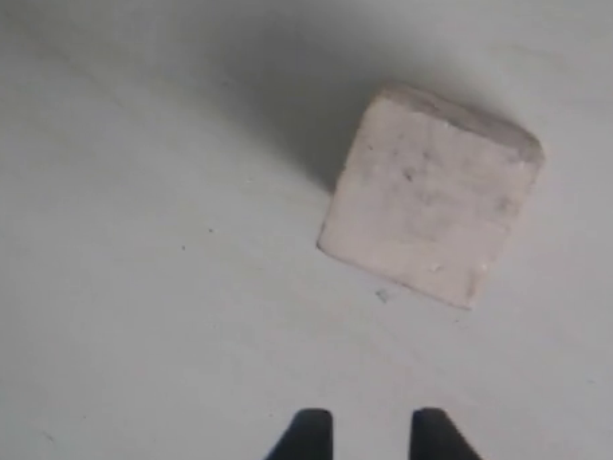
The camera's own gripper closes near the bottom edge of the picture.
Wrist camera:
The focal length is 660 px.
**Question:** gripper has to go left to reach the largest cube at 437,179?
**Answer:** No.

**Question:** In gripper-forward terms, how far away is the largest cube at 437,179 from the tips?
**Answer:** 38 mm.

